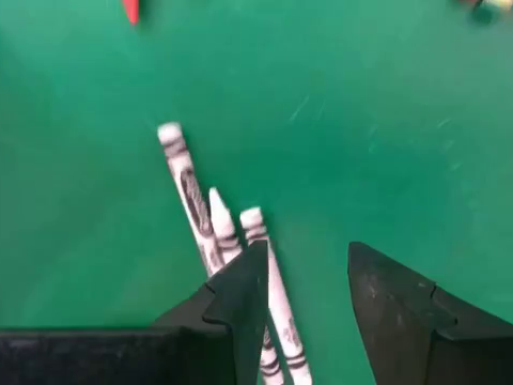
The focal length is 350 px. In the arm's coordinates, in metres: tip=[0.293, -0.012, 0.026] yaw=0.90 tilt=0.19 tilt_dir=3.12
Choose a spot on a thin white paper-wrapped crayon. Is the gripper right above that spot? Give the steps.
Thin white paper-wrapped crayon: pixel (251, 220)
Going straight down, the gripper lands at: (312, 226)
Offset right in the image ≈ -0.024 m
Offset up in the image ≈ 0.003 m
Image right, in the arm's axes = (cos(yaw), sin(yaw)) = (cos(0.90), sin(0.90)) = (0.622, 0.783)
Image up, in the arm's axes = (-sin(yaw), cos(yaw)) = (-0.783, 0.622)
Move = offset right × image right + offset up × image up = -0.024 × (0.622, 0.783) + 0.003 × (-0.783, 0.622) = (-0.017, -0.017) m
New position = tip + move = (0.293, -0.012) + (-0.017, -0.017) = (0.276, -0.029) m
Length of the move = √((-0.017)² + (-0.017)²) = 0.024 m
Lined up (within 0.02 m)? 0.024 ≥ 0.02, so no
